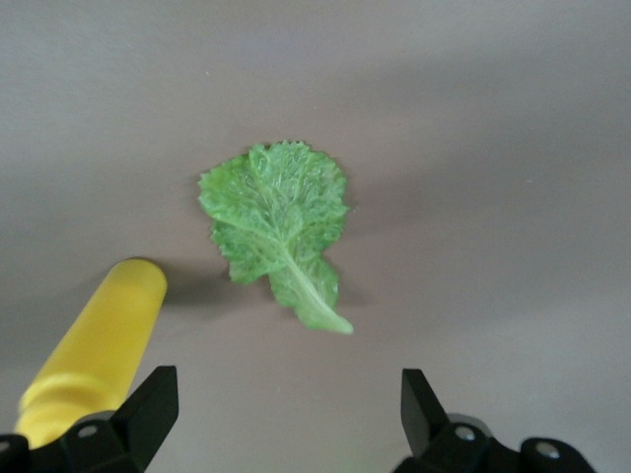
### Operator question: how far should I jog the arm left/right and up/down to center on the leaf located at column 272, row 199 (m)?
0.023 to the left, 0.074 up

